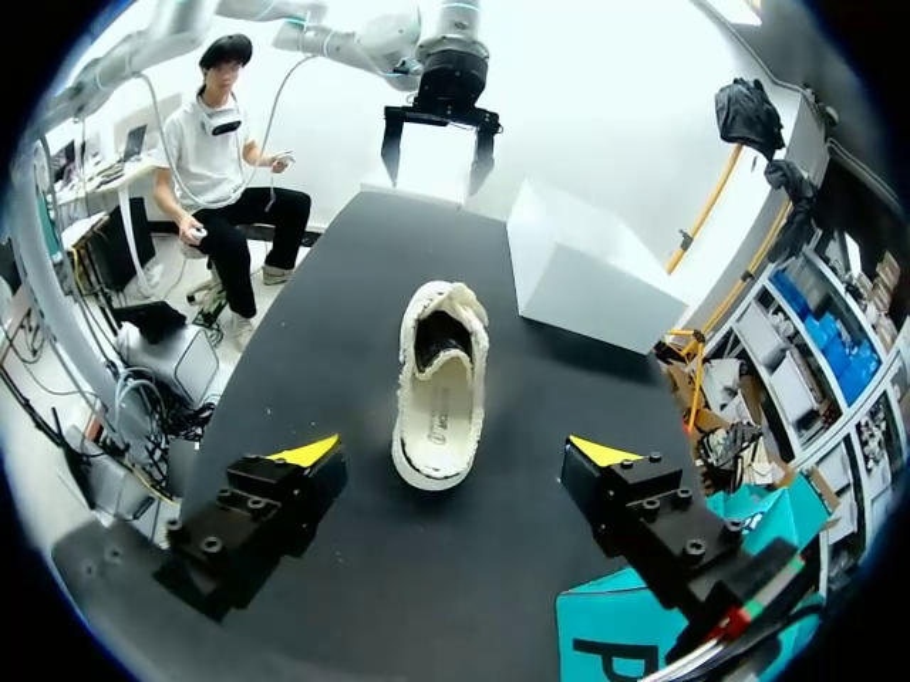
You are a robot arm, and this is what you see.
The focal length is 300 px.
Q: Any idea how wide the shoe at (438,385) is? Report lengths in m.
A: 0.077 m
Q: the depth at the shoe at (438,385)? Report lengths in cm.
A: 31.4 cm
